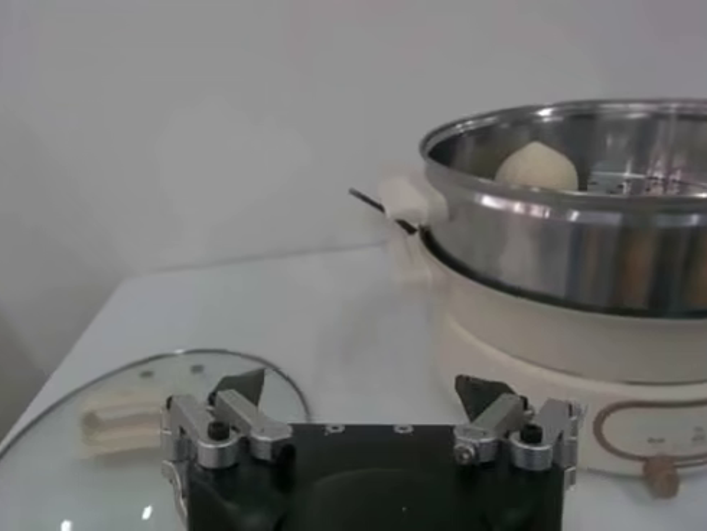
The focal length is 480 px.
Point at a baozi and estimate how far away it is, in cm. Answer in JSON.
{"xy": [536, 166], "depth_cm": 41.0}
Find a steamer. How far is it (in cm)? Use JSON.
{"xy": [624, 246], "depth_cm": 24.5}
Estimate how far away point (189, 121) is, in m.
0.627
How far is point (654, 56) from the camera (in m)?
0.612
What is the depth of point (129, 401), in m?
0.383
